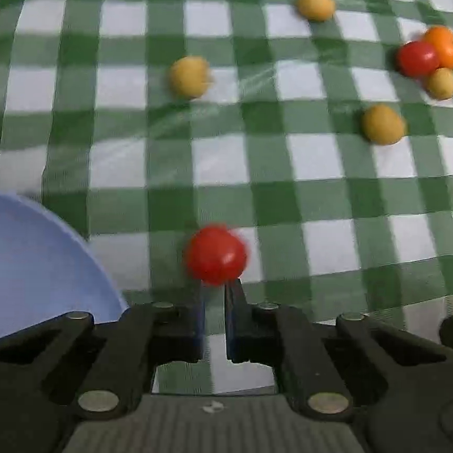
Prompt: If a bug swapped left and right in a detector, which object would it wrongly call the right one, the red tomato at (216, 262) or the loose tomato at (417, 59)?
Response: the red tomato

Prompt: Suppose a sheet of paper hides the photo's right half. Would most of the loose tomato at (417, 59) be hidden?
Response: yes

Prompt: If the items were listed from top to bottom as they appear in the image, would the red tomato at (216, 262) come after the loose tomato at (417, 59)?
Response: yes

